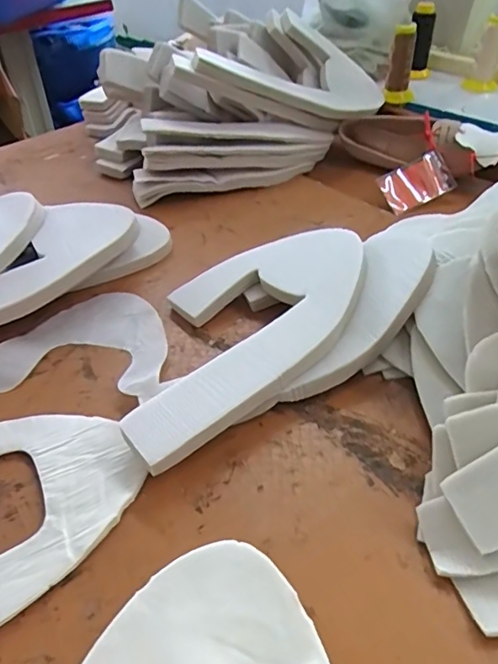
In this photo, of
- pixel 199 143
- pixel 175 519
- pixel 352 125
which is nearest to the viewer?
pixel 175 519

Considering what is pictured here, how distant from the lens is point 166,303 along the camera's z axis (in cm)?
60.5

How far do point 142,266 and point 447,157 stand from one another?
49.7cm

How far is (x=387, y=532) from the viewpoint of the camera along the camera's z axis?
40.5cm

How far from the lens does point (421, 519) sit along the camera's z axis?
0.400 m

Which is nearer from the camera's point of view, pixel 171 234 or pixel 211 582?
pixel 211 582

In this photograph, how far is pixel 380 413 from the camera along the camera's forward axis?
0.491 m

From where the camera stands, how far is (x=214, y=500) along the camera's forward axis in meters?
0.431

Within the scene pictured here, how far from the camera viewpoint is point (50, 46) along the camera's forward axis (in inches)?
80.56

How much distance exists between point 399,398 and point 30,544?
337 mm

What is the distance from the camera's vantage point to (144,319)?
23.39 inches

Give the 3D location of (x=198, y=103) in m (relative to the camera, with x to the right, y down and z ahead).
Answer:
(-0.078, -0.348, 0.811)

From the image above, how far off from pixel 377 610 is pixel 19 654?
24.0 centimetres

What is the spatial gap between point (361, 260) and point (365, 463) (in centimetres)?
21.8

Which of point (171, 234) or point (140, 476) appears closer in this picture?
point (140, 476)

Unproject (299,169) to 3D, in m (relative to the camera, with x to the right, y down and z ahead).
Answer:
(0.080, -0.257, 0.838)

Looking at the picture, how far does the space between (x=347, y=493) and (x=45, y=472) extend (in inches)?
9.93

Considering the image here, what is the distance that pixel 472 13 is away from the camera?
97.0 cm

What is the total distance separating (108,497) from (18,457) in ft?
0.321

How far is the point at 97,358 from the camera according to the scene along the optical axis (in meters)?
0.553

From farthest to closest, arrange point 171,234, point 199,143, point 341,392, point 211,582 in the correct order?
point 199,143, point 171,234, point 341,392, point 211,582

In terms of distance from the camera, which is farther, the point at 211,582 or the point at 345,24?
the point at 345,24

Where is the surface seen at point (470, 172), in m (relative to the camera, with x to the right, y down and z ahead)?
(0.334, -0.240, 0.801)
